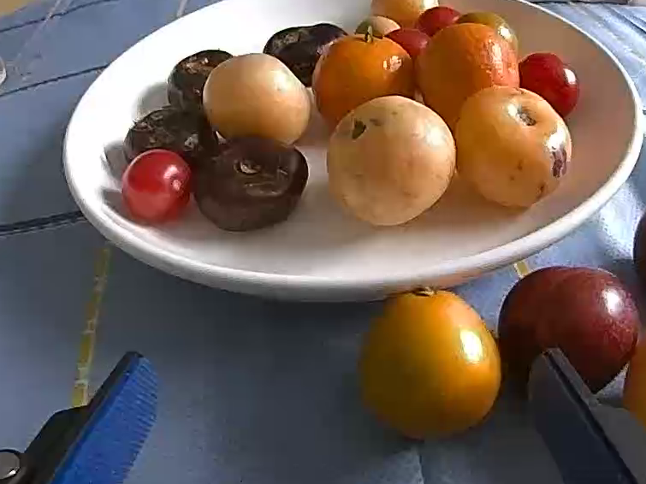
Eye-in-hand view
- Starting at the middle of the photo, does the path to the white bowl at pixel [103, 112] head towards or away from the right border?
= away from
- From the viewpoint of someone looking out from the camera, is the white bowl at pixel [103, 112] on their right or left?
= left
